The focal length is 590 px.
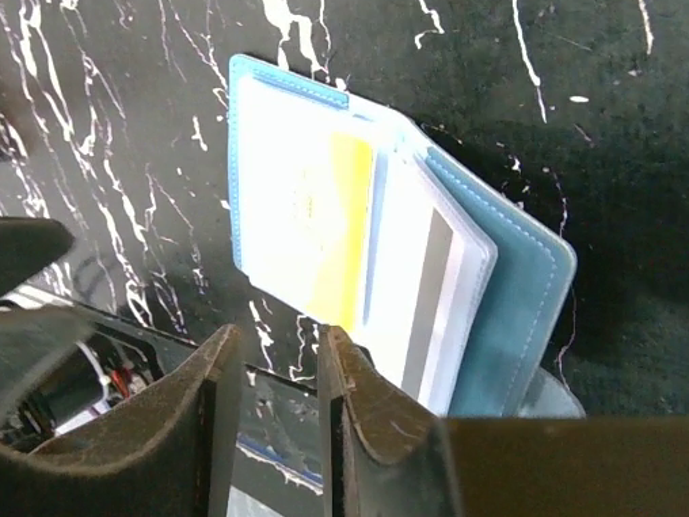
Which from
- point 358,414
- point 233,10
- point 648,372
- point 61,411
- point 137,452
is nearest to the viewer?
point 137,452

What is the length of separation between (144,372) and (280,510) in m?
0.143

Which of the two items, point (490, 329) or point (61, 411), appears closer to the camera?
point (490, 329)

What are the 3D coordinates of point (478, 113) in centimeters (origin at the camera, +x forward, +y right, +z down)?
(17.4, 3.8, -4.2)

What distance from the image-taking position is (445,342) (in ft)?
0.543

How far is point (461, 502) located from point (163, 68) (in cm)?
26.4

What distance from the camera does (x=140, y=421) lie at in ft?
0.268

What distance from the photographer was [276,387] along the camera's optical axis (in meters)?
0.324

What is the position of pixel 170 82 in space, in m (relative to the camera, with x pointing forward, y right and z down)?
(0.264, -0.080, -0.080)

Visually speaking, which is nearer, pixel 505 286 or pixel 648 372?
pixel 505 286

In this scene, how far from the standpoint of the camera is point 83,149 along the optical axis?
1.149ft

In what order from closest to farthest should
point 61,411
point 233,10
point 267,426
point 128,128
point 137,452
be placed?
point 137,452 → point 233,10 → point 128,128 → point 267,426 → point 61,411

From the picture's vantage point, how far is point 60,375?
0.441 m

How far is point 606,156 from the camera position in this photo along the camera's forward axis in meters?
0.157

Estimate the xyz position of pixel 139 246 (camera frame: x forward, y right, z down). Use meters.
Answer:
(0.356, -0.127, -0.007)

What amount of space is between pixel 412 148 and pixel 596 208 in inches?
2.14

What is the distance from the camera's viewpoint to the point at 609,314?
175 millimetres

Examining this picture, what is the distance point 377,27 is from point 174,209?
167 mm

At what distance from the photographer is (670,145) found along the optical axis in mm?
146

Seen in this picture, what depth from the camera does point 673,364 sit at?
0.554 feet

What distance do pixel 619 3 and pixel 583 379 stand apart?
0.110 metres

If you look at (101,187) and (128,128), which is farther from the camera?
(101,187)

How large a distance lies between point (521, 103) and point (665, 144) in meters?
0.037
